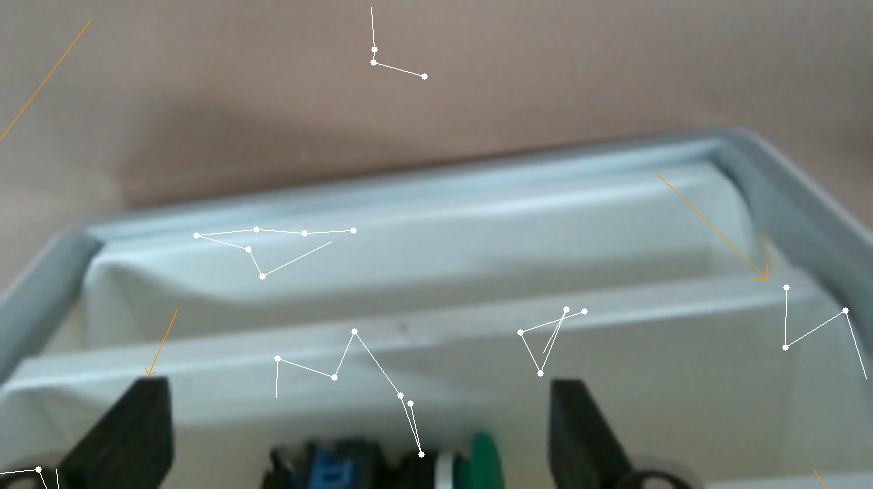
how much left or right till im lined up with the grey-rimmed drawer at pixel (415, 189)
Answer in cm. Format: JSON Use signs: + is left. {"left_cm": -1.6}
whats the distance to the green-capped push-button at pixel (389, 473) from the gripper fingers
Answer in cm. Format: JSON {"answer_cm": 5.6}
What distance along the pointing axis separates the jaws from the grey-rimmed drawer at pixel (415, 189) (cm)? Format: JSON {"answer_cm": 9.2}
